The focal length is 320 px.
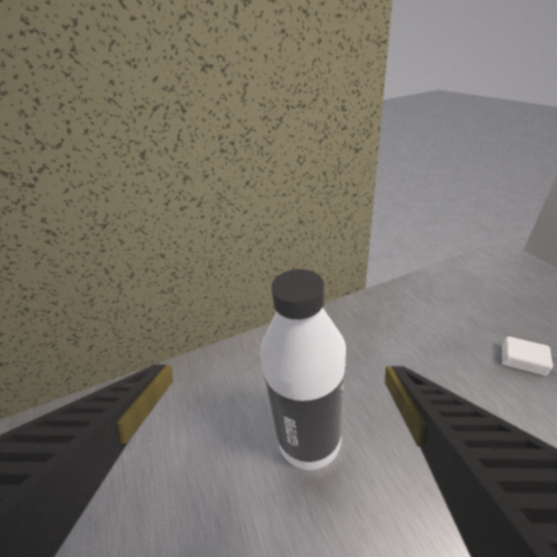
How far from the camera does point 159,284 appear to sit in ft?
2.38

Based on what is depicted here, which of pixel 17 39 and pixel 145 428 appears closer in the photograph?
pixel 145 428

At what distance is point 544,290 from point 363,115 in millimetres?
488

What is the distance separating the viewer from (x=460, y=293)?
418 mm

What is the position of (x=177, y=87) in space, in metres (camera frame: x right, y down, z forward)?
(-0.165, -0.312, 0.545)

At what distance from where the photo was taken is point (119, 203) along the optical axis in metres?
0.61

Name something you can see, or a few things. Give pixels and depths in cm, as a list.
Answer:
- plug (531, 357): 31.1 cm
- bottle (304, 371): 18.9 cm

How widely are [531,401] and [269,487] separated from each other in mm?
254

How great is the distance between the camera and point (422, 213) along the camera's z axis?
6.642 ft

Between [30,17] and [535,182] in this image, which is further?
[535,182]

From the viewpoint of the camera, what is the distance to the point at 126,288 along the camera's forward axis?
0.70 meters

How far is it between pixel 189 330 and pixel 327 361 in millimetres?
690

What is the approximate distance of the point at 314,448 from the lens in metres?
0.24

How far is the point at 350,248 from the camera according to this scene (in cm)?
88.2

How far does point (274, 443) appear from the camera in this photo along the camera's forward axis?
28.7cm

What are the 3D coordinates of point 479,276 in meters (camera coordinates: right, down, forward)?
(0.281, -0.002, 0.440)

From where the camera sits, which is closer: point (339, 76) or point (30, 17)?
point (30, 17)

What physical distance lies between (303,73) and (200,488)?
65.6cm
